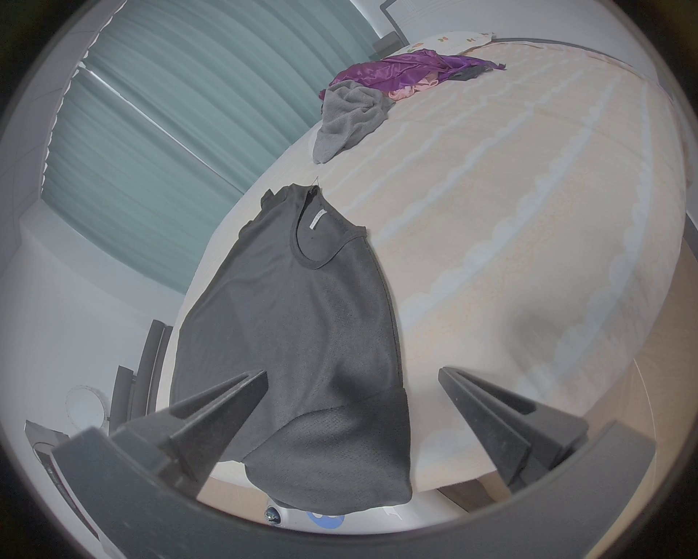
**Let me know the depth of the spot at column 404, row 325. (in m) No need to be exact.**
0.12

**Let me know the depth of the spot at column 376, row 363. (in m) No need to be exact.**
0.11

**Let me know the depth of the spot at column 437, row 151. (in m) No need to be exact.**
0.18

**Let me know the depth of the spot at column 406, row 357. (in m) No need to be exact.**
0.11

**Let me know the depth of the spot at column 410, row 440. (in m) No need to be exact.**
0.08

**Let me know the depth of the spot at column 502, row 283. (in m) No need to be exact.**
0.09

